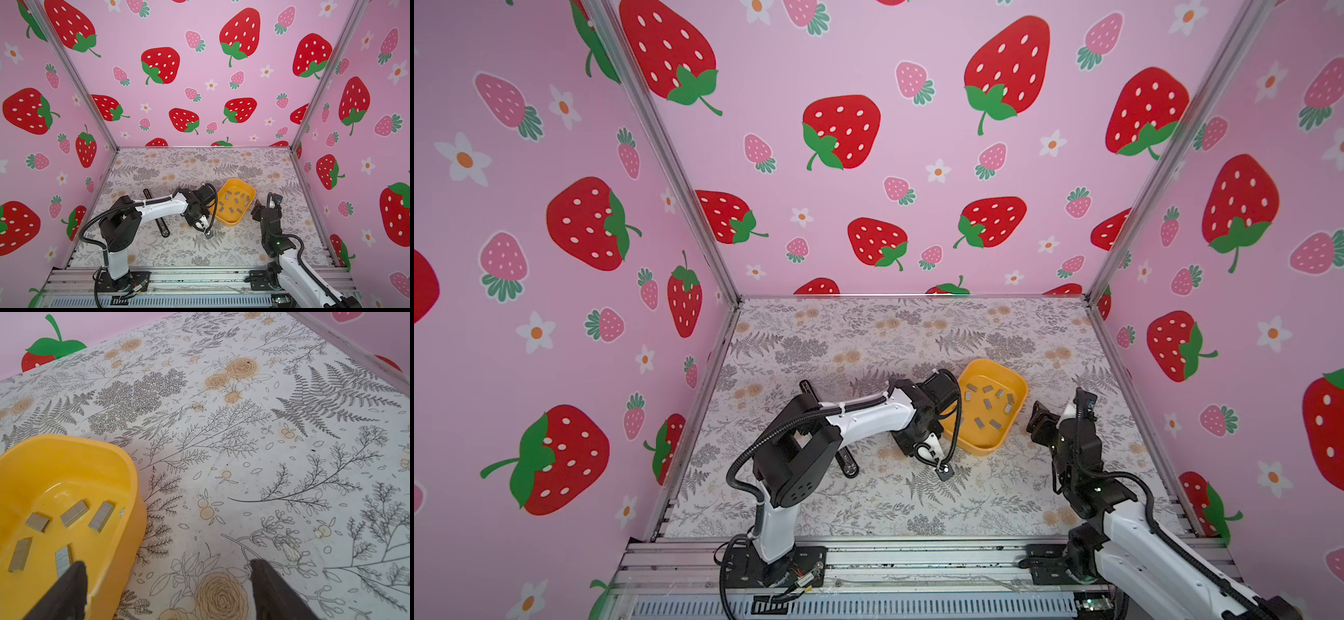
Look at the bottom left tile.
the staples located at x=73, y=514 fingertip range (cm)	18.3
